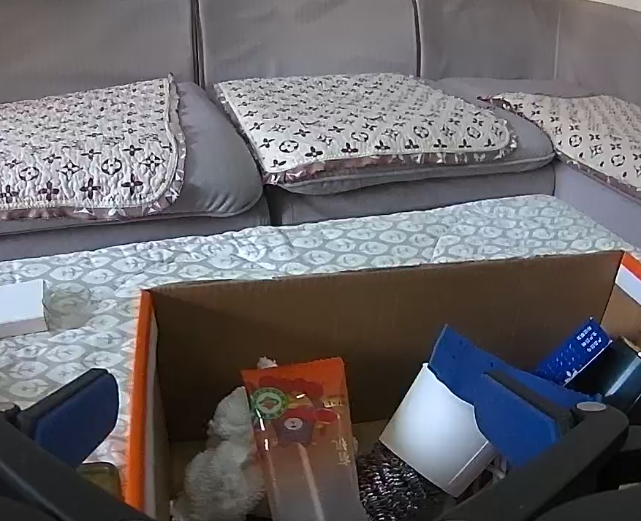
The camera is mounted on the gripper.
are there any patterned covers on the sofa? yes, the sofa seats have patterned covers on them.
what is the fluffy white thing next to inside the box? it's next to the orange packet with a cartoon on it.
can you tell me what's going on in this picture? a gripper with blue pads is reaching over an open cardboard box of assorted items, with a grey sofa with patterned covers behind it.
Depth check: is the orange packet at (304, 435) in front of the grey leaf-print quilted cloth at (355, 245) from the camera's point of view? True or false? True
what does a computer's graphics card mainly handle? rendering images and video
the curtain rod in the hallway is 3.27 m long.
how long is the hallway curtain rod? the hallway curtain rod is 3.27 m long.
